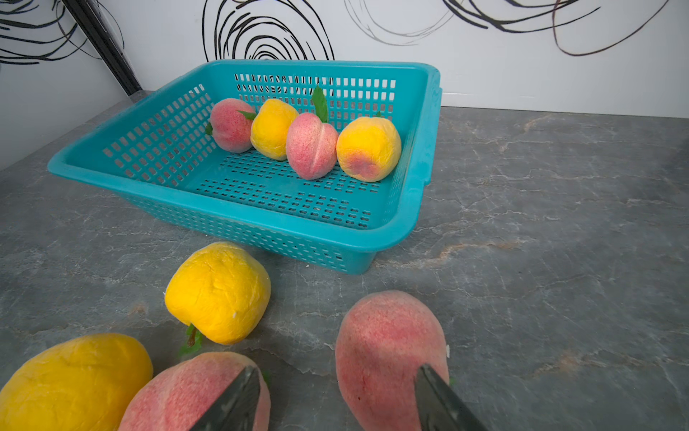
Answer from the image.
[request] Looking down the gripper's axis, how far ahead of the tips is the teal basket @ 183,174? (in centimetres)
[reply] 27.1 centimetres
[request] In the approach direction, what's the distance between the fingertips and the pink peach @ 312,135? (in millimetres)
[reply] 230 millimetres
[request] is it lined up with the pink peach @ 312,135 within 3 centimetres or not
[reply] no
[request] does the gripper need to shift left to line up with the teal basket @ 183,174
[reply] yes
